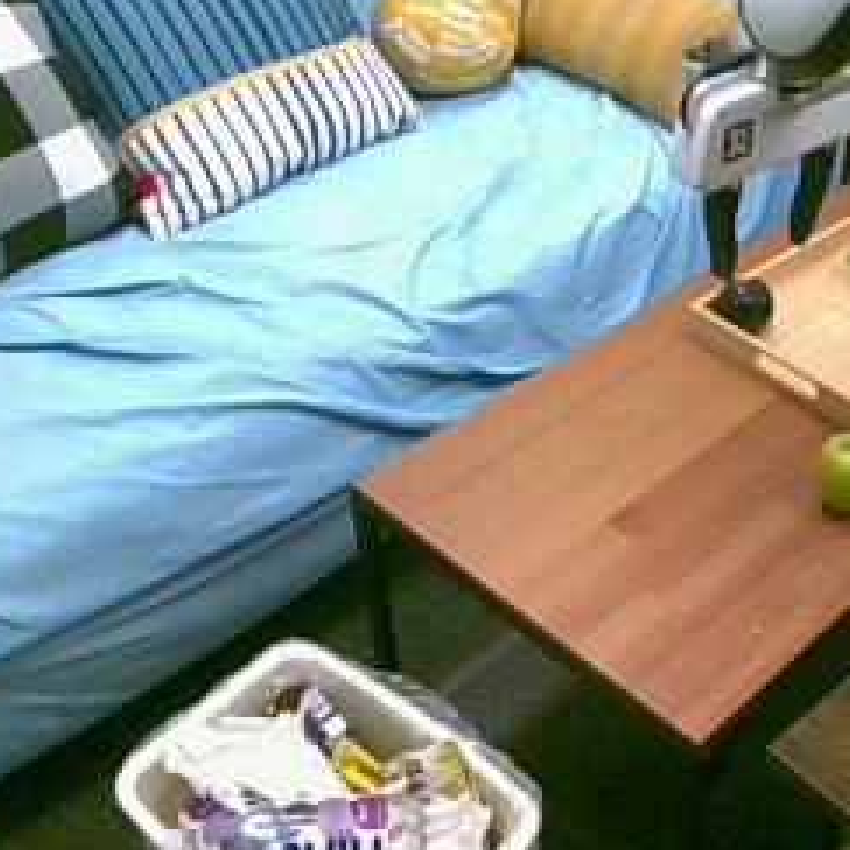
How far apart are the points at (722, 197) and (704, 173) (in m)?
0.051
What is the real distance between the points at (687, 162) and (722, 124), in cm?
3.9
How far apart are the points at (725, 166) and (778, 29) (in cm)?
17.7
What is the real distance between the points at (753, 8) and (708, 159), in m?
0.158
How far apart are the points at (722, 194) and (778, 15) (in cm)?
21.7
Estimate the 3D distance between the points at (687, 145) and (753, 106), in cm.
5.8
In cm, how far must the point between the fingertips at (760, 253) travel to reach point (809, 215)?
5.2
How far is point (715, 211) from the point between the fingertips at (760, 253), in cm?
8.1
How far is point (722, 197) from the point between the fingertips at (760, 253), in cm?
9.7
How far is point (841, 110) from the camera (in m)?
1.097
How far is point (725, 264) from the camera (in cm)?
110.9
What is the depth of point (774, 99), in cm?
103.5
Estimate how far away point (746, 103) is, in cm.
101.4
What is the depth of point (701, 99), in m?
1.001
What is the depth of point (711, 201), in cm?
107.9
